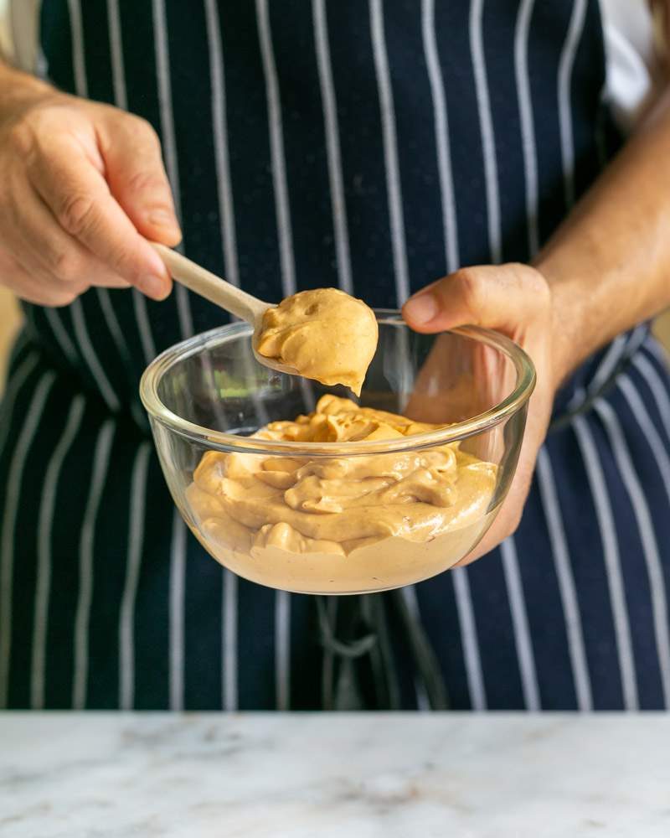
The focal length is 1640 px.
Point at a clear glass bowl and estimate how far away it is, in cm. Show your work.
Position in the image: (358, 539)
Endpoints: (163, 465), (518, 445)
Apparent size = sqrt((518 - 163)^2 + (465 - 445)^2) = 356 px
Real size: about 15.8 cm
Distance from the camera = focal length * real size / apparent size = 1640 * 15.8 / 356 = 72.8 cm
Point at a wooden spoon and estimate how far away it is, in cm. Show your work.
Position in the image: (222, 298)
Endpoints: (153, 241), (299, 374)
Apparent size = sqrt((299 - 153)^2 + (374 - 241)^2) = 197 px
Real size: about 9.3 cm
Distance from the camera = focal length * real size / apparent size = 1640 * 9.3 / 197 = 77.4 cm
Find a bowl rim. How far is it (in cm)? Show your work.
Position in the image: (350, 446)
Endpoints: (142, 402), (531, 392)
Apparent size = sqrt((531 - 142)^2 + (402 - 392)^2) = 389 px
Real size: about 16.9 cm
Distance from the camera = focal length * real size / apparent size = 1640 * 16.9 / 389 = 71.2 cm
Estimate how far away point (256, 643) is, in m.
1.00
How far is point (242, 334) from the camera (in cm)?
81.1
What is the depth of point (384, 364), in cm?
81.8
